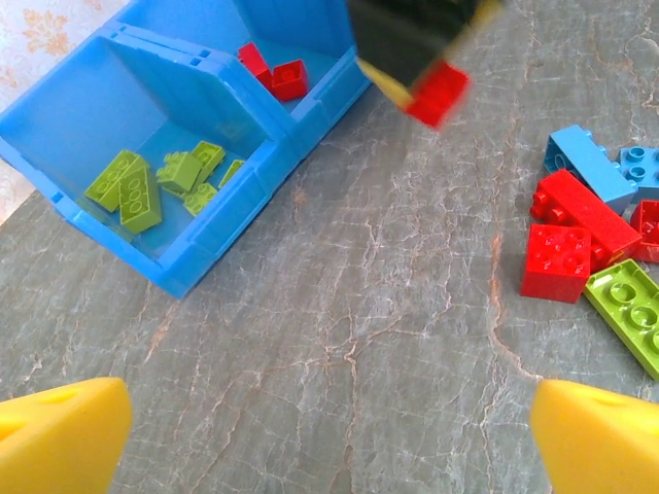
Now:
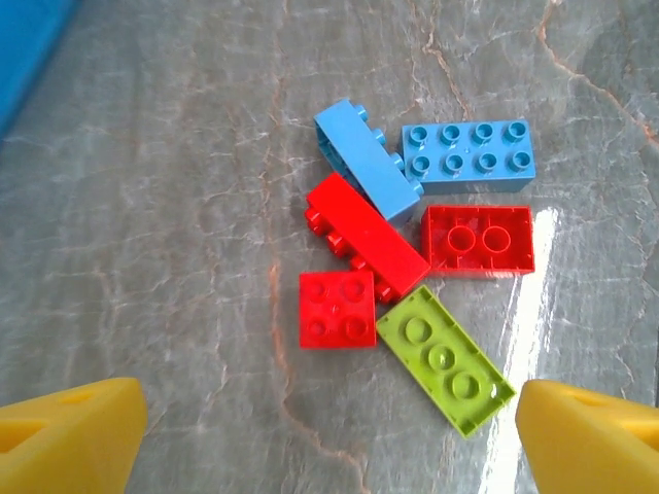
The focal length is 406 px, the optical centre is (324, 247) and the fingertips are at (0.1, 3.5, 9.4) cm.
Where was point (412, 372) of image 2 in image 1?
[613, 324]
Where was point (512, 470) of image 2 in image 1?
out of view
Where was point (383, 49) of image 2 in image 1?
[605, 104]
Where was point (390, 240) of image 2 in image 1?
[606, 214]
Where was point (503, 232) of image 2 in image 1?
out of view
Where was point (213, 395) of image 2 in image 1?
[438, 314]
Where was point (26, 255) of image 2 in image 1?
[322, 209]
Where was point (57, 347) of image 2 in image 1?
[332, 265]
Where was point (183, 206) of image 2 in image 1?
[433, 191]
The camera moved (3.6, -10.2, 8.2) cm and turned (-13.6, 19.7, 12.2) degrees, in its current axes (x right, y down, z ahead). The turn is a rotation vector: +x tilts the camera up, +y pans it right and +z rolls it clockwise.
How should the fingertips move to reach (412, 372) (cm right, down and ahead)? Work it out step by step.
Same point in image 1: (613, 324)
Lens distortion: small
Without the rotation = (613, 324) rotated by (13.6, -19.7, -12.2) degrees = (437, 183)
Shift in y = 183 - 372 = -189 px
Pixels from centre = 183 - 247 = -64 px
Depth = (focal length * move down - pixels from centre * move ahead) / shift = (406 * (-10.2) - (-64) * 8.2) / (-189) = (-4141.2 - (-524.8)) / (-189) = -3616.4 / (-189) = 19.1 cm
Right of the camera = (x - centre x) * depth / focal length = (412 - 324) * 19.1 / 406 = 4.1 cm
Down from the camera = (y - centre y) * depth / focal length = (372 - 247) * 19.1 / 406 = 5.9 cm
From the fingertips = (right, down, depth) - fingertips = (4.1, 5.9, 19.1) - (0.1, 3.5, 9.4) = (4.0, 2.4, 9.7) cm
Would the fingertips close on that exact spot? no
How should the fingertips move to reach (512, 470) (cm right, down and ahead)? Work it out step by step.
Same point in image 1: out of view, so can't triangulate
Depth by eye ≈ 18.4 cm
Right of the camera = (x - centre x) * depth / focal length = (512 - 324) * 18.4 / 406 = 8.5 cm
Down from the camera = (y - centre y) * depth / focal length = (470 - 247) * 18.4 / 406 = 10.1 cm
From the fingertips = (right, down, depth) - fingertips = (8.5, 10.1, 18.4) - (0.1, 3.5, 9.4) = (8.4, 6.6, 9.0) cm
Would the fingertips close on that exact spot? no
